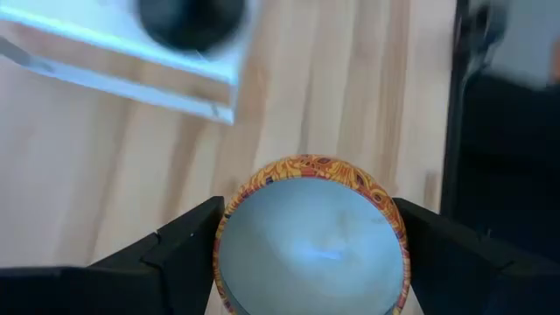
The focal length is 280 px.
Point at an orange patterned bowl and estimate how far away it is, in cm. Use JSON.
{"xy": [311, 259], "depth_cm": 9.9}
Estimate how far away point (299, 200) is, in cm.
9.4
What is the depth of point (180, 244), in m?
0.069
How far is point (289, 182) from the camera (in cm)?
9.1
